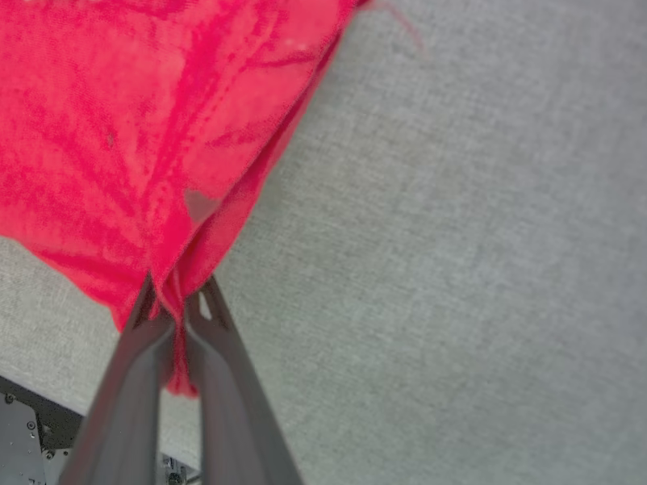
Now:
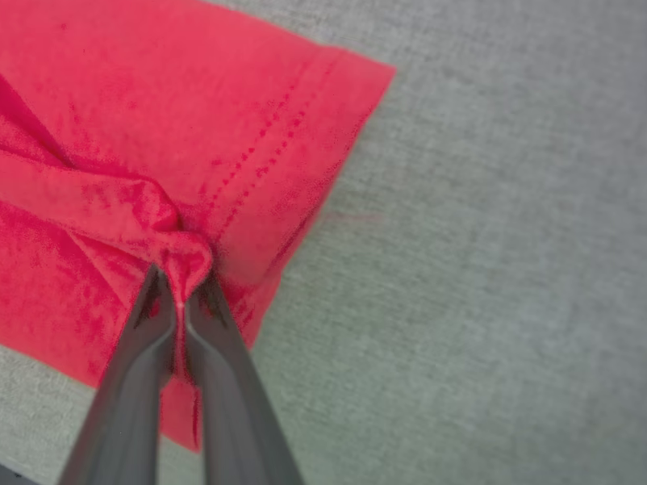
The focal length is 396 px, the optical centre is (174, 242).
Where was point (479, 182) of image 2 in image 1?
[411, 143]
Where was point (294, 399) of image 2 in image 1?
[252, 314]
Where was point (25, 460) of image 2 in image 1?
[27, 367]
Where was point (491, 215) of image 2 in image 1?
[418, 171]
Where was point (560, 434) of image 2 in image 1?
[459, 348]
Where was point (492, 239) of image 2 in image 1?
[417, 190]
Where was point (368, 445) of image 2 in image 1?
[308, 352]
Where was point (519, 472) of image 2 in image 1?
[425, 376]
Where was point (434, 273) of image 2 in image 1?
[369, 216]
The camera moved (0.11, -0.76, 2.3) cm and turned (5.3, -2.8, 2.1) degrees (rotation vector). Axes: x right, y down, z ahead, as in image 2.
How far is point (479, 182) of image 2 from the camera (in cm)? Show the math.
In image 1: (411, 143)
Lens distortion: too large to triangulate
Depth by eye ≈ 10.2 cm
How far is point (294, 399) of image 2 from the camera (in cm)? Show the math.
In image 1: (252, 314)
Lens distortion: small
Without the rotation = (252, 314) rotated by (-5.3, 2.8, -2.1) degrees = (278, 350)
Shift in y = 350 − 399 = -49 px
Pixels from centre = 350 − 242 = 108 px
Depth = (focal length × move down − pixels from centre × move ahead) ÷ shift = (396 × (-0.76) − 108 × 2.3) ÷ (-49) = (-300.96 − 248.4) ÷ (-49) = -549.36 ÷ (-49) = 11.2 cm
